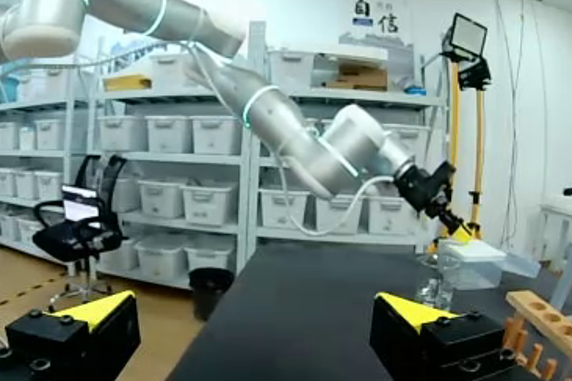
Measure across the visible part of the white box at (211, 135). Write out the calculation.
True span: about 29.3 cm
Edge pixels: (193, 135), (240, 135)
Apparent span = 240 - 193 = 47 px
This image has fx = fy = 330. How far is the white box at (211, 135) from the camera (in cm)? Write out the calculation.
Depth = focal length * true span / apparent span = 330 * 29.3 / 47 = 205.7 cm
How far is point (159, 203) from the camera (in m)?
2.049
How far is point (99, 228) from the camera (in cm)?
170.4
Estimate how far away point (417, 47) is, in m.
2.184
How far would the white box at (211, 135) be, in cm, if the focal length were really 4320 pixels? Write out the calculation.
Depth = focal length * true span / apparent span = 4320 * 29.3 / 47 = 2693.1 cm
